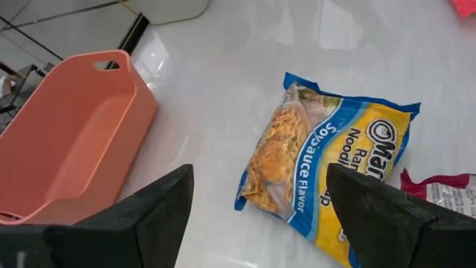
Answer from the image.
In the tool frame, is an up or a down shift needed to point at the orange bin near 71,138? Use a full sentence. For pointing at the orange bin near 71,138, the required vertical shift in the gripper's frame is down.
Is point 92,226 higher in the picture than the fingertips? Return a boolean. False.
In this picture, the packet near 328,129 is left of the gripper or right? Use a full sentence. Relative to the end effector, the packet near 328,129 falls on the right.
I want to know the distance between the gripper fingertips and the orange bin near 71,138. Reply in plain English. Straight-line range from the fingertips to the orange bin near 71,138: 0.329 metres.
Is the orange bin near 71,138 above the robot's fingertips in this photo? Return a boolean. True.
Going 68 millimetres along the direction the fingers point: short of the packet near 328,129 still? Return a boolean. true
